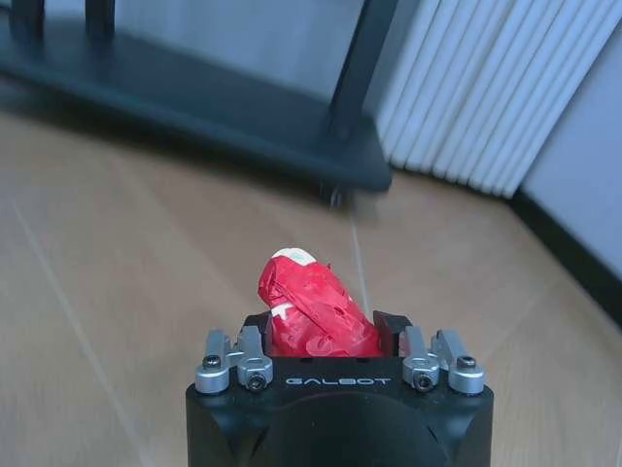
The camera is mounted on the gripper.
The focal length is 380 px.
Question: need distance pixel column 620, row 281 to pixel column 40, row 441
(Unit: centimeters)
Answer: The distance is about 77.8 cm.

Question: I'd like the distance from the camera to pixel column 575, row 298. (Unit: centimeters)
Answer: The depth is 63.9 cm.

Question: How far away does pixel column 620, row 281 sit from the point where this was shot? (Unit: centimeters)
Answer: It's 61.4 cm away.

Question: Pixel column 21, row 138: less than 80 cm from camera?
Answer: yes

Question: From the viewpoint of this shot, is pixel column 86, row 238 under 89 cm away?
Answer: yes

